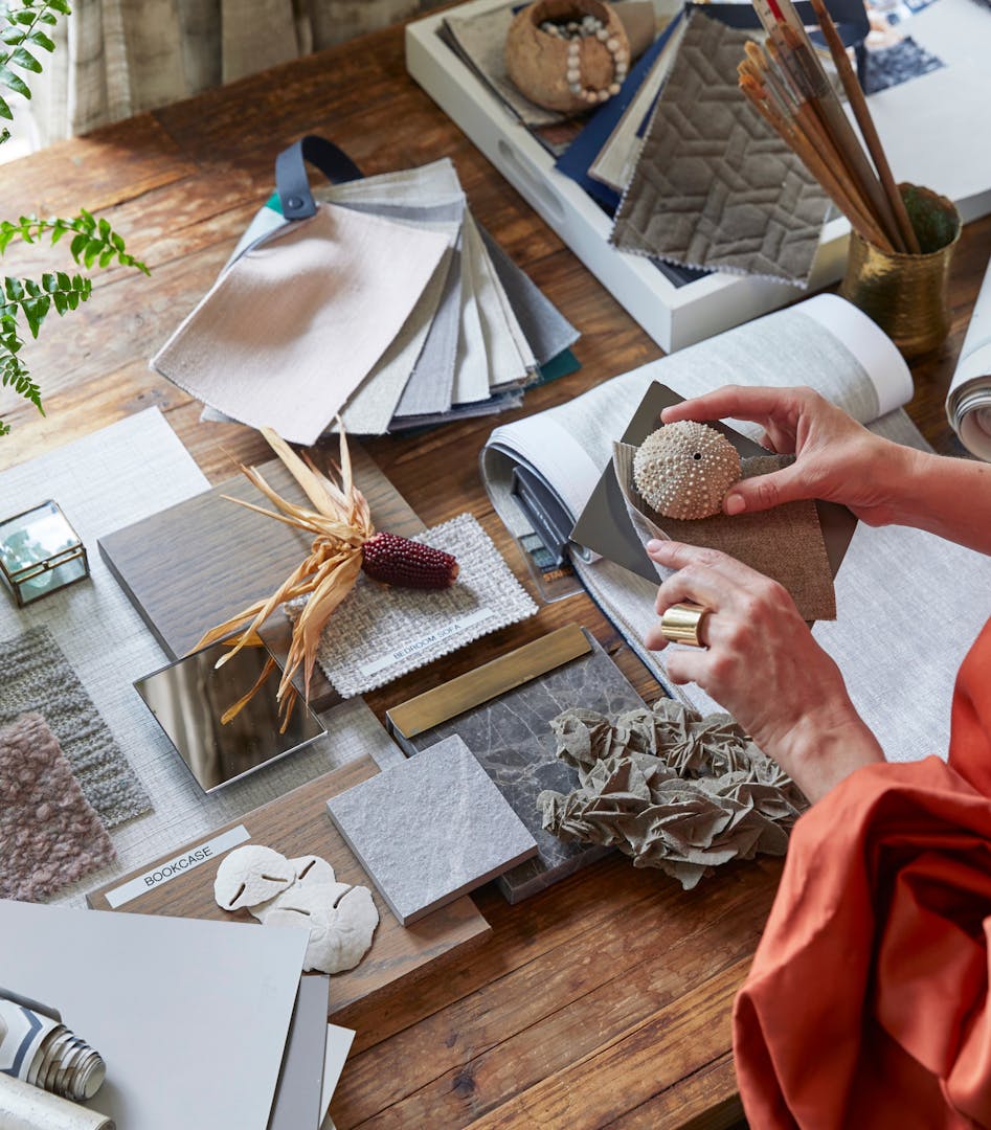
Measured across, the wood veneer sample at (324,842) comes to 14cm.
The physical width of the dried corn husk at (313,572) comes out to 9cm.
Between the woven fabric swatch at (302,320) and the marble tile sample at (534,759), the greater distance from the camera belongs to the woven fabric swatch.
